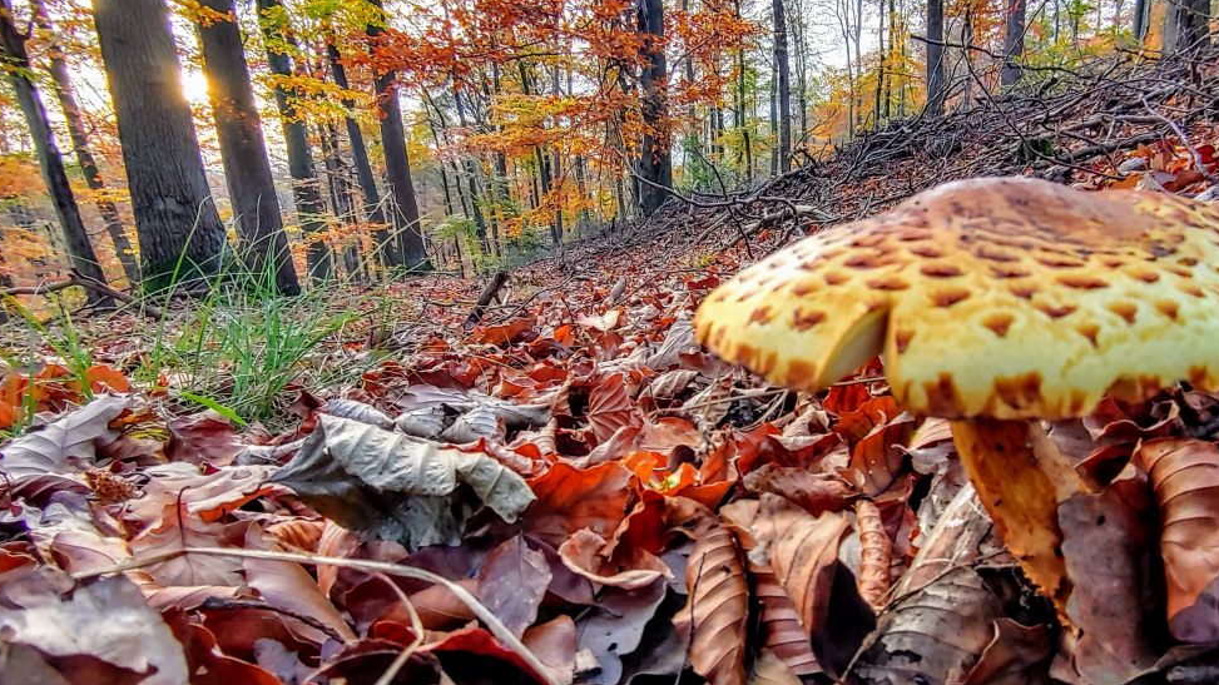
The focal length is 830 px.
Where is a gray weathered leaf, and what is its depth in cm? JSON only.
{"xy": [400, 482], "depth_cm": 20.7}
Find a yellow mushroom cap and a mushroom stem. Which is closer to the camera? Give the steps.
Yellow mushroom cap: pixel (1014, 298), depth ≈ 11.7 cm
Mushroom stem: pixel (1020, 491), depth ≈ 15.5 cm
Depths: 11.7 < 15.5
Closer: yellow mushroom cap
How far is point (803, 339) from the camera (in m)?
0.122
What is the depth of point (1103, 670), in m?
0.138
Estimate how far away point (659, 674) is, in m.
0.177
